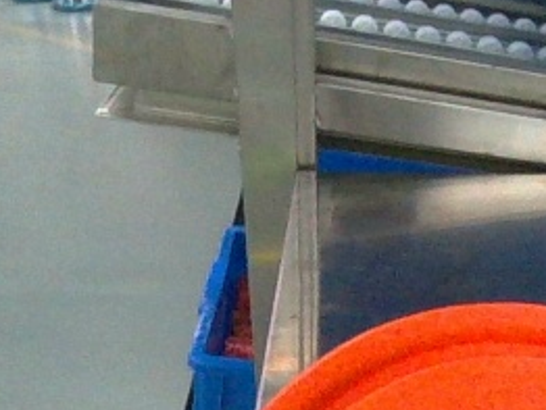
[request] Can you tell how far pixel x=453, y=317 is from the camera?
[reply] The camera is 6.5cm from pixel x=453, y=317.
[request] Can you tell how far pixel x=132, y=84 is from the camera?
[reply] The camera is 77.0cm from pixel x=132, y=84.
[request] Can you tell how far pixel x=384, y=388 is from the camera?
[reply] The camera is 6.3cm from pixel x=384, y=388.
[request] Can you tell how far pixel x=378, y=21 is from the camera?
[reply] The camera is 105.9cm from pixel x=378, y=21.
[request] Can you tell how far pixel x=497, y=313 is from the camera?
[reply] The camera is 6.5cm from pixel x=497, y=313.
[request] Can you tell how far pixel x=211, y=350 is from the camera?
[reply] The camera is 102.8cm from pixel x=211, y=350.
